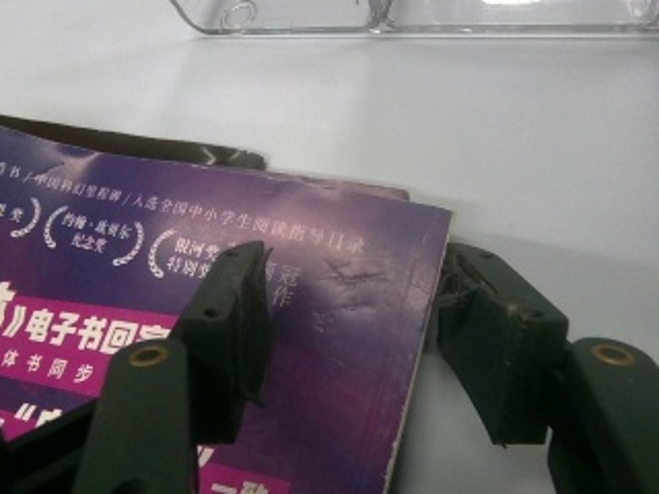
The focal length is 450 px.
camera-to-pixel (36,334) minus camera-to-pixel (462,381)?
Around 4.5 centimeters.
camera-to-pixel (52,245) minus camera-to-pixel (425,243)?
Around 4.6 centimeters.
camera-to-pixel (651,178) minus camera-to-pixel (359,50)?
Around -4.3 centimeters.
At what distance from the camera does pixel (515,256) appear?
Around 11.0 centimeters.
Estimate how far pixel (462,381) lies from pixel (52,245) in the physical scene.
Around 12.7 centimeters.
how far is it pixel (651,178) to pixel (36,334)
Around 16.7 centimeters.
